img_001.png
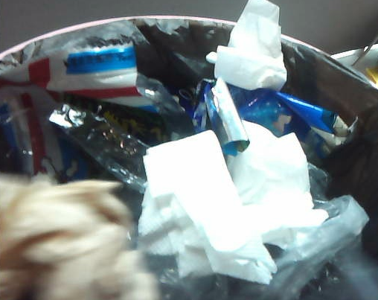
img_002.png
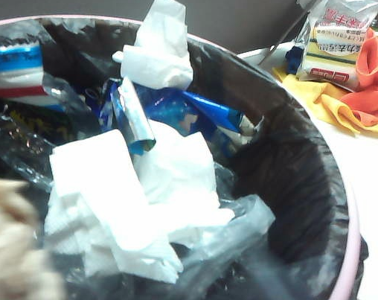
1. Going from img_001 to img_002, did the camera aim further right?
Yes.
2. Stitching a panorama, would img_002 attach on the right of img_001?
Yes.
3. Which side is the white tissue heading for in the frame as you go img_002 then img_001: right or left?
Right.
